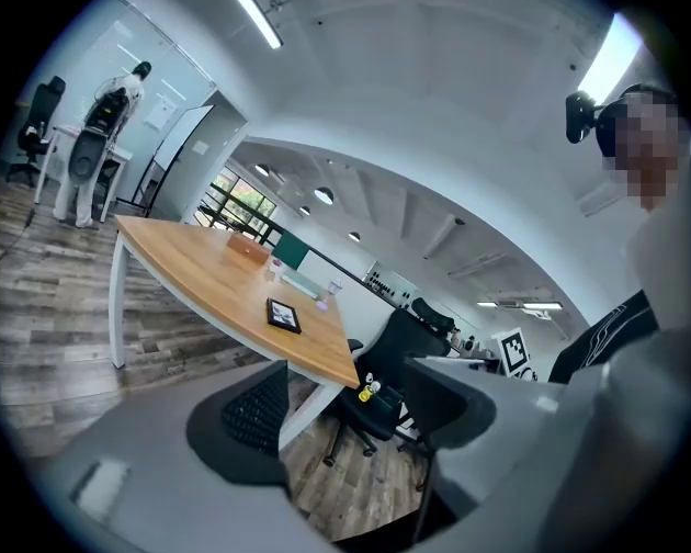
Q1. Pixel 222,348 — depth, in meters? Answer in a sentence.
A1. The depth of pixel 222,348 is 1.02 m.

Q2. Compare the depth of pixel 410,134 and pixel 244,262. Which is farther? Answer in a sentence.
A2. Between pixel 410,134 and pixel 244,262, the greater distance from the camera belongs to pixel 410,134.

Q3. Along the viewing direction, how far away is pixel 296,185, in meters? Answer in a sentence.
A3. Pixel 296,185 is at a depth of 5.74 m.

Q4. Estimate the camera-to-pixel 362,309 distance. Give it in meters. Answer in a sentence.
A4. From the lens, pixel 362,309 is about 1.36 m away.

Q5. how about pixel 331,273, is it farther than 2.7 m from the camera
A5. No.

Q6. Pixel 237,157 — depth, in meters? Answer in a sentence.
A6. The depth of pixel 237,157 is 4.04 m.

